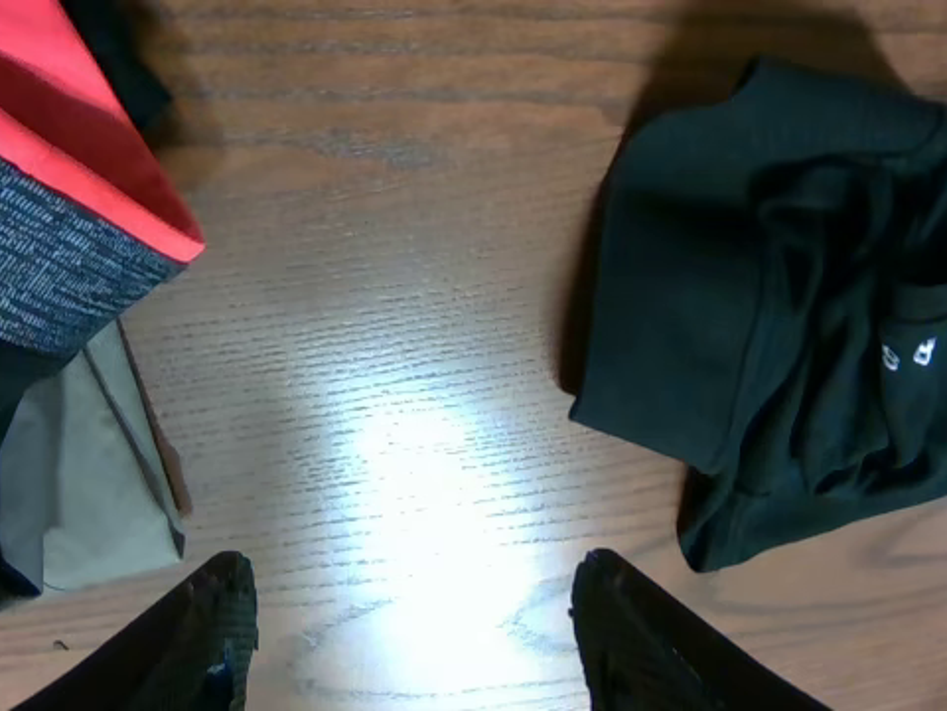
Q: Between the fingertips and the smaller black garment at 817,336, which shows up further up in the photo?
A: The smaller black garment at 817,336.
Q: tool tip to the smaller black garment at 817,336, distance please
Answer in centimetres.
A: 21.0 cm.
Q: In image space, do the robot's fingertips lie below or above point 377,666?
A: Above.
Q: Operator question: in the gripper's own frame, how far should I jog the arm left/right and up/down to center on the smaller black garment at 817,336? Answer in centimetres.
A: Right: 14.9 cm, down: 2.5 cm.
